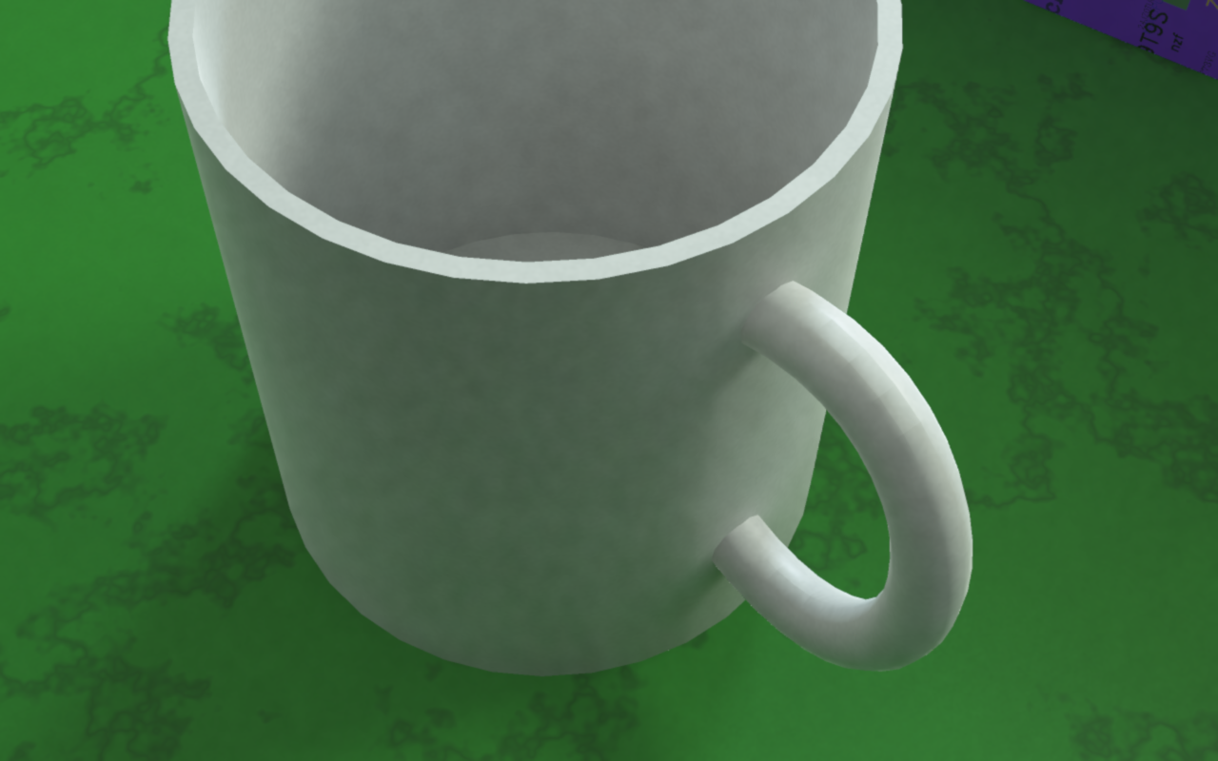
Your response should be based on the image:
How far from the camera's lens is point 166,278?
1.010ft

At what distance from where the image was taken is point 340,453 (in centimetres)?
22.6

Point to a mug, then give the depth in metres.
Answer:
[570, 384], 0.199 metres

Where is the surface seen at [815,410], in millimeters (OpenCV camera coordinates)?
(30, 4, 245)

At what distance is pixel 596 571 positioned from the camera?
236mm

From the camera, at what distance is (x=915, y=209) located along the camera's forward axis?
32.1 cm

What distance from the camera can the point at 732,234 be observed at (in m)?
0.187

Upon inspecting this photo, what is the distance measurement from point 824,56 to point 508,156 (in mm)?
74

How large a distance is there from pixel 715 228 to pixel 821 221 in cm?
1.7

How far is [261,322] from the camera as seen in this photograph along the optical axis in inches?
8.54

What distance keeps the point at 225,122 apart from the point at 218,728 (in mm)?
94

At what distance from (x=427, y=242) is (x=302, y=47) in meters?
0.063

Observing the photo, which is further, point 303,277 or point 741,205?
point 741,205

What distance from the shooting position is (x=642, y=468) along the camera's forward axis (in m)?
0.217

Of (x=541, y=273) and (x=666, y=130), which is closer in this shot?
(x=541, y=273)

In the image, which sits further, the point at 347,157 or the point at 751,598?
the point at 347,157

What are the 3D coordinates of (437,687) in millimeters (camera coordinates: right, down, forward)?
(-27, 48, 261)

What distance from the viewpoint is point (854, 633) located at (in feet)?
0.737
